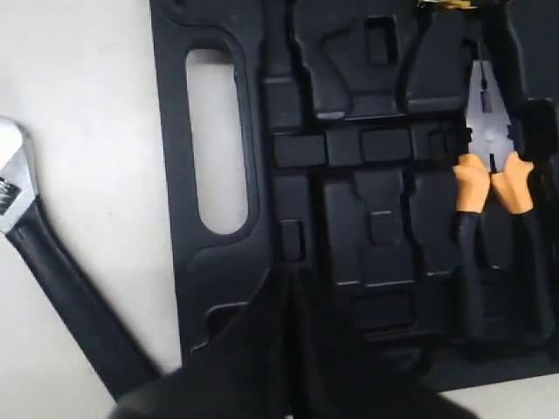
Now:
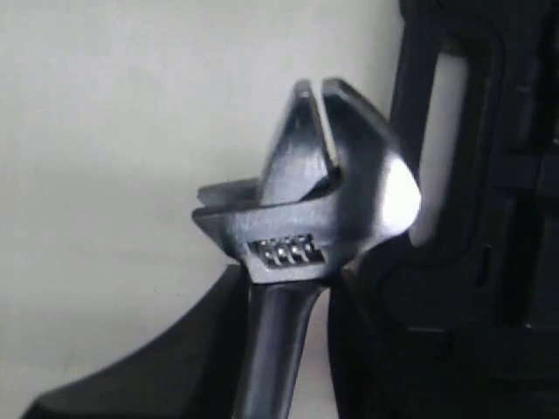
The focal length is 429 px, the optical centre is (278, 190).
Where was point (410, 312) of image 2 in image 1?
[223, 291]
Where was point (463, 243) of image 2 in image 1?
[262, 217]
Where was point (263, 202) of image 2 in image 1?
out of view
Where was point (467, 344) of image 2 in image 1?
hidden
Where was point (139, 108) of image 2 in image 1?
out of view
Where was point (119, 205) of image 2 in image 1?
out of view
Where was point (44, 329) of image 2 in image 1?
out of view
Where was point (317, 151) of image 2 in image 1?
out of view
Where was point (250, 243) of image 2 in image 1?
out of view
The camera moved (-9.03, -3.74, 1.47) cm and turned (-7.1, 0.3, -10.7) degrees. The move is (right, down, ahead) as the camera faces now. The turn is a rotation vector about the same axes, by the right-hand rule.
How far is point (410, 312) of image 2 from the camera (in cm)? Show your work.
In image 1: (223, 291)
Lens distortion: small
Without the rotation = (223, 291) rotated by (7.1, -0.3, 10.7) degrees = (209, 225)
Disparity in x = 209 - 410 = -201 px
Pixels from centre = 209 - 278 = -69 px
Depth = (focal length × move right - pixels from centre × move ahead) / disparity = (429 × (-9.03) - (-69) × 1.47) / (-201) = (-3873.87 - (-101.43)) / (-201) = -3772.44 / (-201) = 18.8 cm
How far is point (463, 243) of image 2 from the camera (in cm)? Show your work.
In image 1: (262, 217)
Lens distortion: small
Without the rotation = (262, 217) rotated by (7.1, -0.3, 10.7) degrees = (260, 160)
Disparity in x = 260 - 463 = -203 px
Pixels from centre = 260 - 278 = -18 px
Depth = (focal length × move right - pixels from centre × move ahead) / disparity = (429 × (-9.03) - (-18) × 1.47) / (-203) = (-3873.87 - (-26.46)) / (-203) = -3847.41 / (-203) = 19.0 cm
